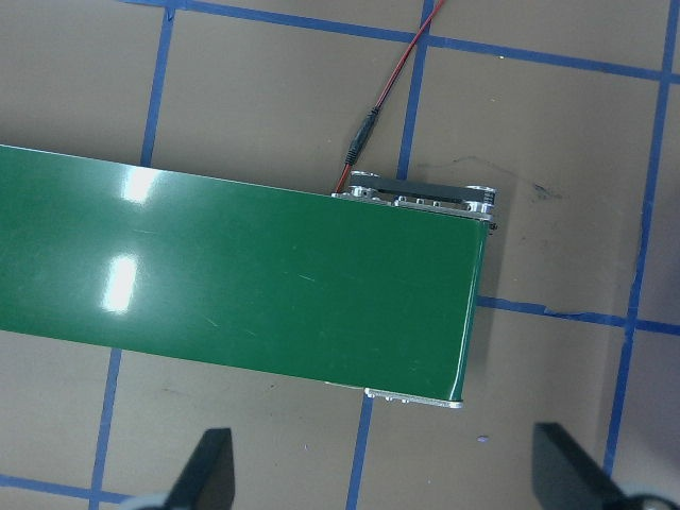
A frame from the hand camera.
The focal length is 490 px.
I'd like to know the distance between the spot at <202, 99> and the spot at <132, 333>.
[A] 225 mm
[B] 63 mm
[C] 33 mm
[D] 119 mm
[A]
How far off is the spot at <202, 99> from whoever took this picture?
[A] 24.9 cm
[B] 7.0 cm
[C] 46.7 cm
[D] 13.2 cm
[C]
